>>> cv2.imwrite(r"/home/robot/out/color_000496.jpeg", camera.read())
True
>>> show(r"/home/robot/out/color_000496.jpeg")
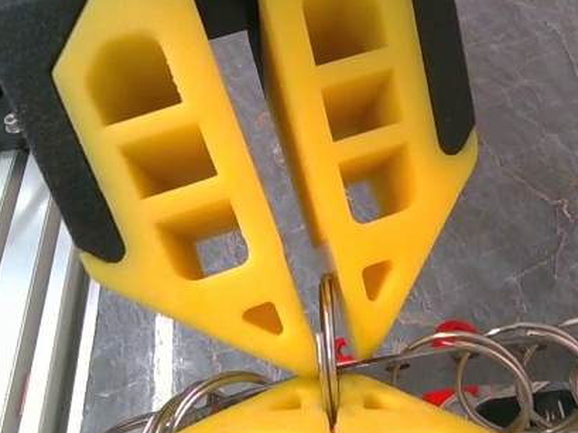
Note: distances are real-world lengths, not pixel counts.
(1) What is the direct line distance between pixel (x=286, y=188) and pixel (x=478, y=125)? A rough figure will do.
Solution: Around 12 centimetres.
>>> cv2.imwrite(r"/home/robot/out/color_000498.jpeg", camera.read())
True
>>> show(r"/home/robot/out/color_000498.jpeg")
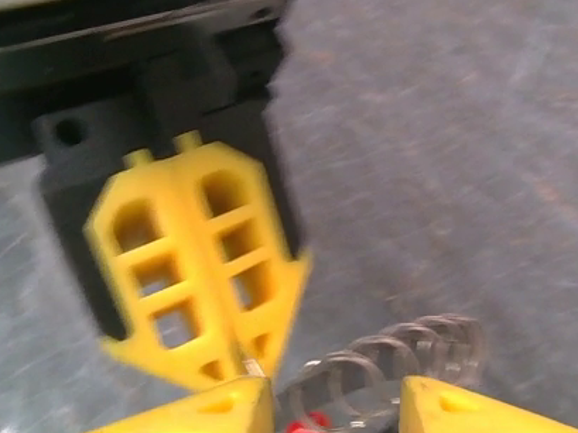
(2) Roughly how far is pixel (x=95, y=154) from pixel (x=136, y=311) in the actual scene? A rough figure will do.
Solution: Somewhere around 3 centimetres.
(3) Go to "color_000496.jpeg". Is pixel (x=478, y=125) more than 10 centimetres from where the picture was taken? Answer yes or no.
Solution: Yes
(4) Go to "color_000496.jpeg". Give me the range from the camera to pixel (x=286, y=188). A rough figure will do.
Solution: Around 31 centimetres.
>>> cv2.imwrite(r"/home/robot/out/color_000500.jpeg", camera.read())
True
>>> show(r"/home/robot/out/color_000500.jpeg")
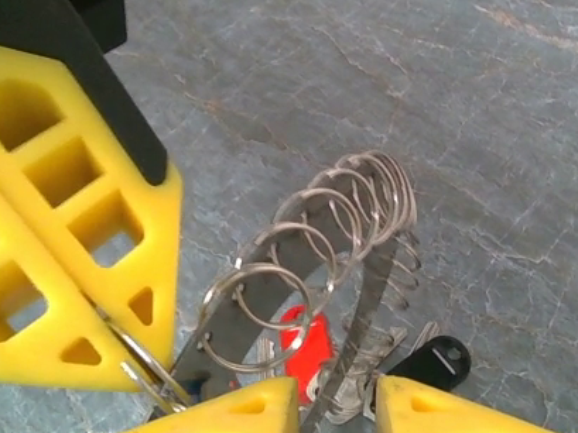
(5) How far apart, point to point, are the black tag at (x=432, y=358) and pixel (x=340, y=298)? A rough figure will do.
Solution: roughly 6 centimetres
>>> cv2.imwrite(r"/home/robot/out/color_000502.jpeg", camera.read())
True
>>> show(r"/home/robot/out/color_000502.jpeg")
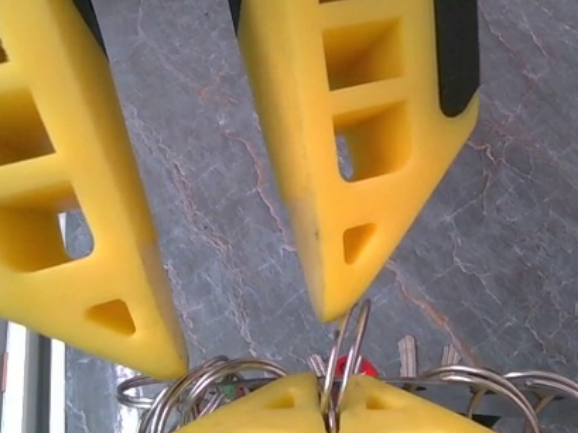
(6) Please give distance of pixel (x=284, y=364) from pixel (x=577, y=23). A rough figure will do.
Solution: I get 29 centimetres.
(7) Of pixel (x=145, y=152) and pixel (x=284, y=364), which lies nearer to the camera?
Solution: Pixel (x=284, y=364) is in front.
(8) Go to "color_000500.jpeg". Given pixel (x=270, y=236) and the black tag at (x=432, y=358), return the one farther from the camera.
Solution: The black tag at (x=432, y=358) is more distant.
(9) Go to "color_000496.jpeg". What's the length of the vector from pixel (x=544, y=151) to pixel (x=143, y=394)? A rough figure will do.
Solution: It's about 24 centimetres.
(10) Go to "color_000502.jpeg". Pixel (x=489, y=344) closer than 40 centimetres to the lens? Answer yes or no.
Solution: Yes
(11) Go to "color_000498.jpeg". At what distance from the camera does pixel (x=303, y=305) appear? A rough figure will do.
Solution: 34 centimetres.
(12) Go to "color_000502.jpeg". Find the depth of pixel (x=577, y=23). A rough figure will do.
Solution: It's 35 centimetres away.
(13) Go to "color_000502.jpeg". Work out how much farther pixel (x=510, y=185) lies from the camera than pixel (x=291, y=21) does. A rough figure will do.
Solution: 23 centimetres, approximately.
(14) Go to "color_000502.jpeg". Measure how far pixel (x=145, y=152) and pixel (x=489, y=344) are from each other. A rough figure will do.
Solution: Roughly 22 centimetres in a straight line.
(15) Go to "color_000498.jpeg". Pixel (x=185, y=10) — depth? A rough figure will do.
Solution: It's 12 centimetres away.
